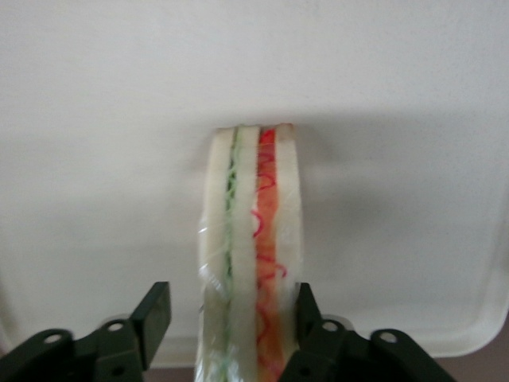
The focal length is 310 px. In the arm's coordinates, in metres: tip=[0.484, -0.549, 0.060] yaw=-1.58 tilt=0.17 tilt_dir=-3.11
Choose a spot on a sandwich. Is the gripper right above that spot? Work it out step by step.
Sandwich: pixel (252, 238)
Where the gripper would land: (233, 293)
Offset right in the image ≈ 0.011 m
Offset up in the image ≈ 0.041 m
Image right, in the arm's axes = (cos(yaw), sin(yaw)) = (cos(-1.58), sin(-1.58)) = (-0.009, -1.000)
Image up, in the arm's axes = (-sin(yaw), cos(yaw)) = (1.000, -0.009)
Move = offset right * image right + offset up * image up = 0.011 * (-0.009, -1.000) + 0.041 * (1.000, -0.009) = (0.041, -0.011) m
Goal = tip + move = (0.484, -0.549) + (0.041, -0.011) = (0.525, -0.560) m
Length of the move = sqrt(0.041^2 + (-0.011)^2) = 0.042 m
Lined up (within 0.02 m)? 0.042 >= 0.02, so no
